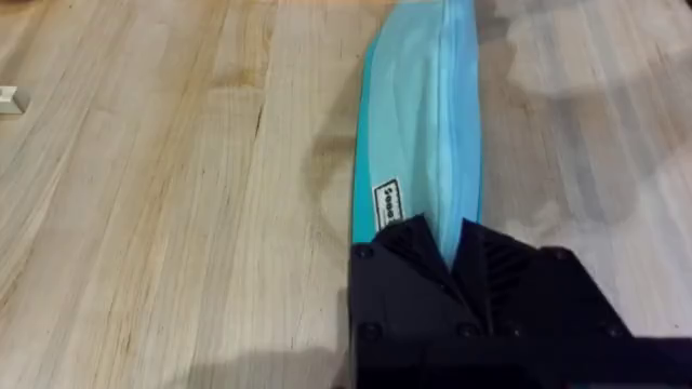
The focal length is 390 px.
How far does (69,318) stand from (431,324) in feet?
0.762

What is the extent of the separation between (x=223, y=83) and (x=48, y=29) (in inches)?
6.99

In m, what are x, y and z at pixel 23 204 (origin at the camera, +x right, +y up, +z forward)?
(-0.226, -0.004, 0.278)

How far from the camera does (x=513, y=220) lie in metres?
0.271

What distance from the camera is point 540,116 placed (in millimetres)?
311

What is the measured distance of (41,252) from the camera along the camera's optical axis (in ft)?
0.864

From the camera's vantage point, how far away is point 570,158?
0.963ft

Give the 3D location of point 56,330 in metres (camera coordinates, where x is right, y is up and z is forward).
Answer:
(-0.176, -0.081, 0.242)

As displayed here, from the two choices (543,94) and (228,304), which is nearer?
(228,304)

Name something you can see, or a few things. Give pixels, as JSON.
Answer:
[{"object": "bag", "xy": [426, 119]}]

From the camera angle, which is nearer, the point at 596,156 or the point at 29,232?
the point at 29,232

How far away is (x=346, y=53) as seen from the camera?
0.340 metres

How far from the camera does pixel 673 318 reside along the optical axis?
24.3 centimetres

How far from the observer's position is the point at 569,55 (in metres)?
0.338

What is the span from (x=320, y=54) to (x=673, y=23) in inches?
12.55

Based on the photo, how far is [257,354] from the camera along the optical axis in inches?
9.25

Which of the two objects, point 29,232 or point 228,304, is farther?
point 29,232

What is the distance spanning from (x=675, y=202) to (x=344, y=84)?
25.7cm
